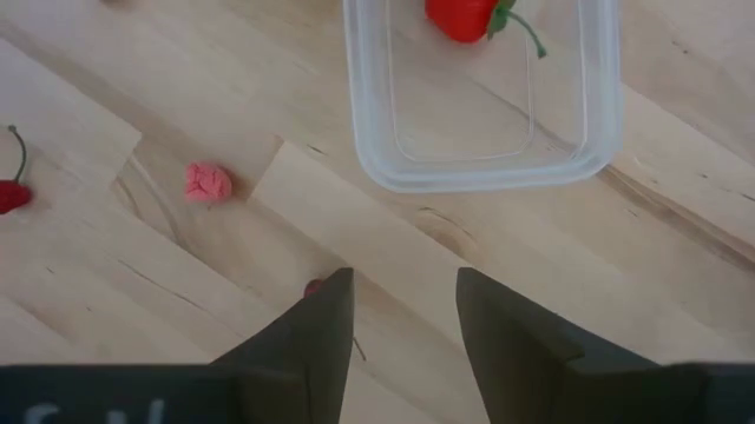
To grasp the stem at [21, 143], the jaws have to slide left.
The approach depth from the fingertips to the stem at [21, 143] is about 149 mm.
